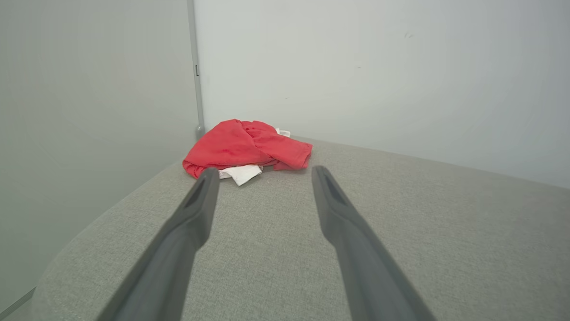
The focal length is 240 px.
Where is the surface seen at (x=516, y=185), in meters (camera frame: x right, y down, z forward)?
(0.409, 0.044, 0.411)

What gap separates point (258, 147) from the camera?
1.311ft

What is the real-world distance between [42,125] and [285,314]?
0.533 m

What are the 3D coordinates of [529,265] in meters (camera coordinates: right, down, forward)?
(0.276, 0.118, 0.257)

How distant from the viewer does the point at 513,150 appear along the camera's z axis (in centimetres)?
63.1

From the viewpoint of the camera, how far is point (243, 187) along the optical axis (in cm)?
36.2

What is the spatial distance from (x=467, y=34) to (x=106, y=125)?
0.895 meters

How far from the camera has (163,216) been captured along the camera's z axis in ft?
1.027

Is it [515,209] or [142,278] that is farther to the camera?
[515,209]

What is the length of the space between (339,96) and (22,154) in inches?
29.07

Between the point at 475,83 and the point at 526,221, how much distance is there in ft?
1.385

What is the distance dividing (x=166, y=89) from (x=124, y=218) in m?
0.503

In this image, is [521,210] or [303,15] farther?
[303,15]

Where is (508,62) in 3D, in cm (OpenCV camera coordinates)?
(54.5, -23.8, 55.8)

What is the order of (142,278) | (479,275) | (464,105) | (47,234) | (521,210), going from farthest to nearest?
1. (464,105)
2. (47,234)
3. (521,210)
4. (479,275)
5. (142,278)

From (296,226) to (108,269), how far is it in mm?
219

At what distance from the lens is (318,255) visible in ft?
0.864

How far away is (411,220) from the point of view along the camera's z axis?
312 millimetres

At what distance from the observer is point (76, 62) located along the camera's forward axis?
440mm

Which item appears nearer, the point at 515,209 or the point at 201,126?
the point at 515,209

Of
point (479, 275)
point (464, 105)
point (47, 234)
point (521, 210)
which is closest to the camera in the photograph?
point (479, 275)

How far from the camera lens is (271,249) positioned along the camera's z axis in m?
0.268

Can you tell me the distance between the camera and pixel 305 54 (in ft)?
2.260
